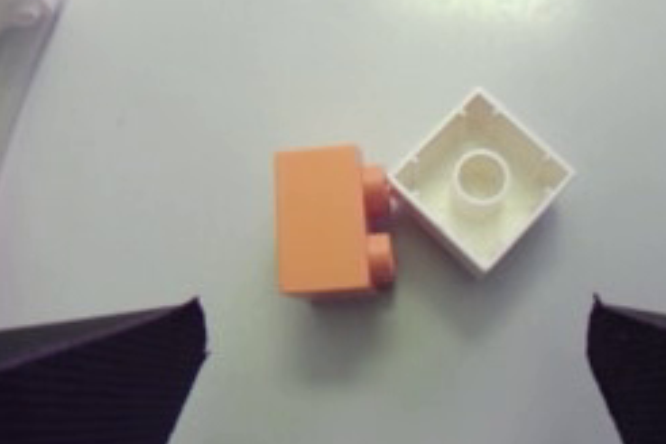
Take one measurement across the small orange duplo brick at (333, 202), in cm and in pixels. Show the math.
Physical size ≈ 3.1 cm
Edge pixels: (332, 147), (336, 293)
Apparent size = √((336 − 332)² + (293 − 147)²) = 146 px
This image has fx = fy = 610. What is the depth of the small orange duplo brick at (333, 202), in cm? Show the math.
Depth = focal length × physical size ÷ apparent size = 610 × 3.1 ÷ 146 = 13.0 cm
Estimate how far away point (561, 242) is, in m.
0.156
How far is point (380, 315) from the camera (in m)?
0.153
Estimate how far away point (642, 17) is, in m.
0.173
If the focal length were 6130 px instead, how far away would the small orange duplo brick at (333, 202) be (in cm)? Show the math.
Depth = focal length × physical size ÷ apparent size = 6130 × 3.1 ÷ 146 = 130.2 cm
